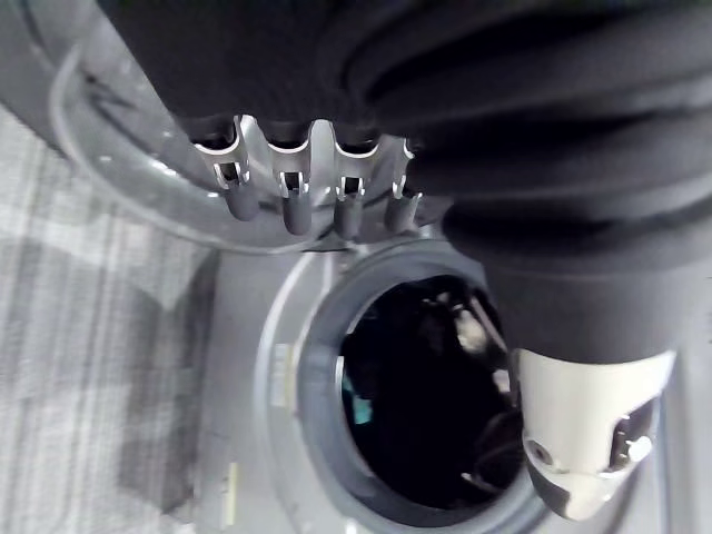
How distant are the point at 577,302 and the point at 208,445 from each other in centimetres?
70.2

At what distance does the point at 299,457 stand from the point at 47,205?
0.52 metres

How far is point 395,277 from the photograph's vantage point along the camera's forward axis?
0.48 m

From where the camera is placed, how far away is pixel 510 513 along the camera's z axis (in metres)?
0.32

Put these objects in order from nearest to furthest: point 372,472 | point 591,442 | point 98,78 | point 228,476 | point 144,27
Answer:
point 144,27 < point 591,442 < point 98,78 < point 372,472 < point 228,476

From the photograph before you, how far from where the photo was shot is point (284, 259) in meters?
0.61

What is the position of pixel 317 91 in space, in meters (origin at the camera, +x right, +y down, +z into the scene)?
(-0.010, -0.038, 0.070)

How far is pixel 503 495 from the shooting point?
0.33 m

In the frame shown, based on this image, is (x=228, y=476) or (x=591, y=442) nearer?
(x=591, y=442)

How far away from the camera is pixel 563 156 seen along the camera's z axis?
4.9cm

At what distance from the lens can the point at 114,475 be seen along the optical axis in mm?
515

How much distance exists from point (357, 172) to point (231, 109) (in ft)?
0.20

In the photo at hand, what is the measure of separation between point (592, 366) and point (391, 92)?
0.224 feet

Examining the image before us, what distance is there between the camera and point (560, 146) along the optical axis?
0.05 meters

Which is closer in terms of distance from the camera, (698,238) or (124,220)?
(698,238)

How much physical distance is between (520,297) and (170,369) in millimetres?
659

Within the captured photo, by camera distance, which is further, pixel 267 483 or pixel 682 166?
pixel 267 483

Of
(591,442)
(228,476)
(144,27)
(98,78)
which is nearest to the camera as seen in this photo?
(144,27)

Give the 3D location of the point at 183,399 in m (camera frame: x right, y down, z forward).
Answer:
(-0.322, 0.216, 0.595)

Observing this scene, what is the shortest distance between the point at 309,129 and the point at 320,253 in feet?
1.42

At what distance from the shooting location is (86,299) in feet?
1.69

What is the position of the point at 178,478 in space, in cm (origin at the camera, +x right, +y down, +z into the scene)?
(-31.8, 34.2, 57.4)

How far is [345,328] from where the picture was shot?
51.8 centimetres
